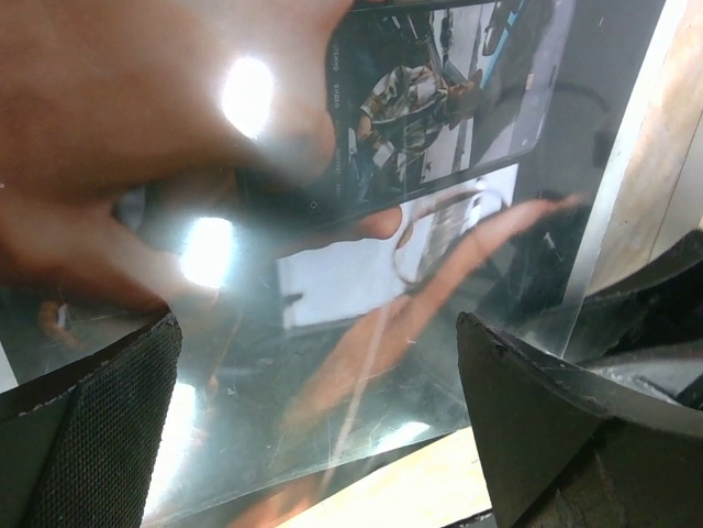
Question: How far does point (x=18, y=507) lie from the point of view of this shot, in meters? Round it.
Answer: 0.06 m

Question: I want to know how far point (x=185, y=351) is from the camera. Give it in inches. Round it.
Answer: 6 in

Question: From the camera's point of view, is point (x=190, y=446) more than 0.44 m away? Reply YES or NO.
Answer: NO

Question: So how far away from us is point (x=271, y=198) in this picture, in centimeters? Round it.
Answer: 15 cm

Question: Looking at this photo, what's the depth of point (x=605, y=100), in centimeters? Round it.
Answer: 22 cm

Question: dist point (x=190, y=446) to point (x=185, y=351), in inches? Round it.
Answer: 2 in

